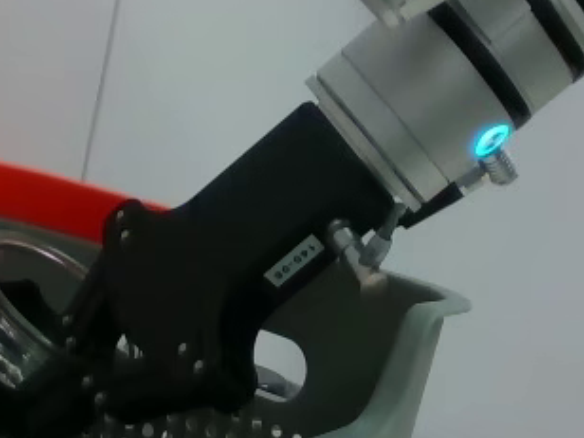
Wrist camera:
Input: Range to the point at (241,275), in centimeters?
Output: 39 cm.
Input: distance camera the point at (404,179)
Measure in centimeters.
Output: 37 cm.
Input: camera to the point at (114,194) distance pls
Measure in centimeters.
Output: 51 cm.
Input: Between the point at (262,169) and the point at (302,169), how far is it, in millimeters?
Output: 15 mm.
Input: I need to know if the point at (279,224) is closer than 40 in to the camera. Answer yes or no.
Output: Yes.
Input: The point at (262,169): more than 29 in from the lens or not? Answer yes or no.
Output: No.
